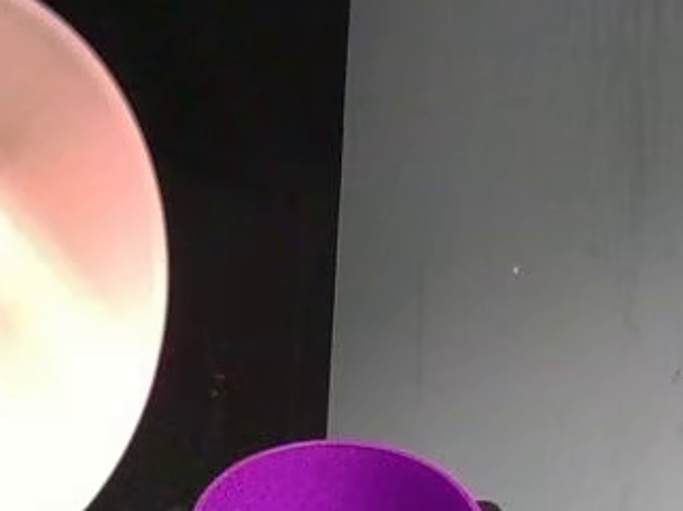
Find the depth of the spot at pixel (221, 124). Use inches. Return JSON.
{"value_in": 16.0}
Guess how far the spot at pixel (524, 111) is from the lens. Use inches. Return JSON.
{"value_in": 30.9}
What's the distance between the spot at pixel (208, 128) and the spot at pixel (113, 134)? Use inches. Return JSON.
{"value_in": 7.0}
